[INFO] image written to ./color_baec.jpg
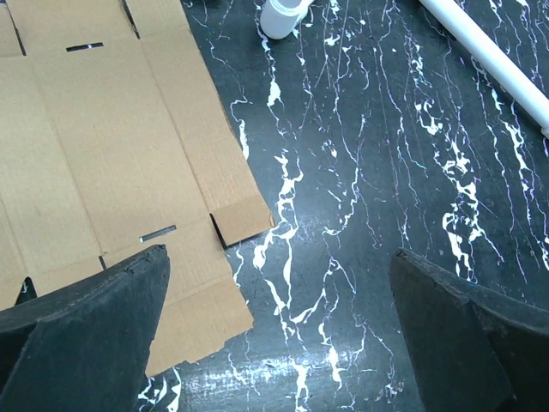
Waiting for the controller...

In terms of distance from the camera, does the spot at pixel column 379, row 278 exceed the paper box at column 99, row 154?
Yes
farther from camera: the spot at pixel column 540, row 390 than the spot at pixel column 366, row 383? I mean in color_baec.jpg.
No
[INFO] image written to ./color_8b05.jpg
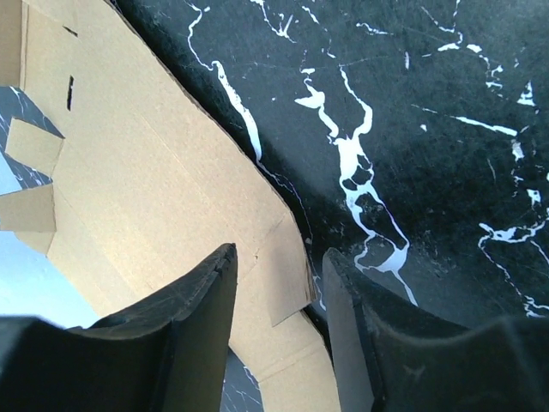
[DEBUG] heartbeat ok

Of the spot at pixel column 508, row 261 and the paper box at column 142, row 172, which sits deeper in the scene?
The paper box at column 142, row 172
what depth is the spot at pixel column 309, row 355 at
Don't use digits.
Twenty centimetres
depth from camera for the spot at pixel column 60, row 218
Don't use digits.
Thirty-six centimetres
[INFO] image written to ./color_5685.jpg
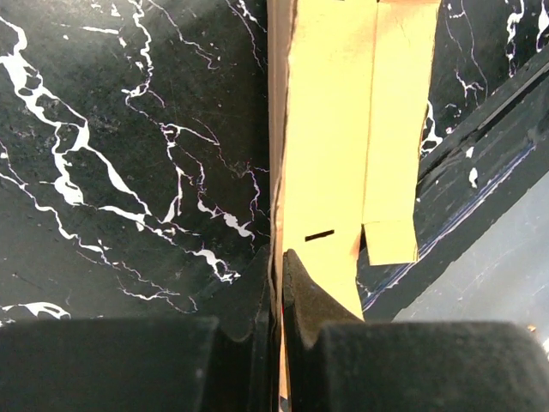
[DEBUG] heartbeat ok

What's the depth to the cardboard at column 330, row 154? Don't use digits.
Twenty-eight centimetres
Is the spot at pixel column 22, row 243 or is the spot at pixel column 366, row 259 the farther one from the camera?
The spot at pixel column 366, row 259
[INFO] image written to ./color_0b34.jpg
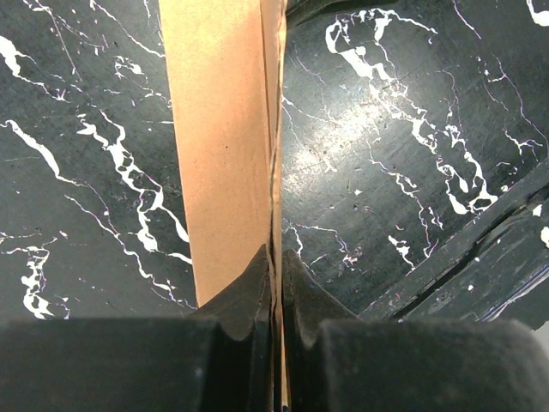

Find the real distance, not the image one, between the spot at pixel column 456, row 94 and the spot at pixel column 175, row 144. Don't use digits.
Twenty-three centimetres
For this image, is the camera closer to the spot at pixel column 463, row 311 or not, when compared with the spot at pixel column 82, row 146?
No
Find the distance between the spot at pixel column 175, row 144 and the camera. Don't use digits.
Twenty-nine centimetres
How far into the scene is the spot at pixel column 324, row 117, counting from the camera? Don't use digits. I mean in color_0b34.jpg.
Thirty centimetres
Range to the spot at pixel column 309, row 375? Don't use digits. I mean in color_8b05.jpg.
Twenty-one centimetres
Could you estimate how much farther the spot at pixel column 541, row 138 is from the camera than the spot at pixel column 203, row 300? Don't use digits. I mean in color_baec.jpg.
Seventeen centimetres
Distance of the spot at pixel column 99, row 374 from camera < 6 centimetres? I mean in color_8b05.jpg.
Yes
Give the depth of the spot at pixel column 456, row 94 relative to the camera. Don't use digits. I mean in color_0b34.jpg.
Thirty-one centimetres
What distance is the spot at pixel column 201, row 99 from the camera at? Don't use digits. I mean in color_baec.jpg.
Thirty-five centimetres
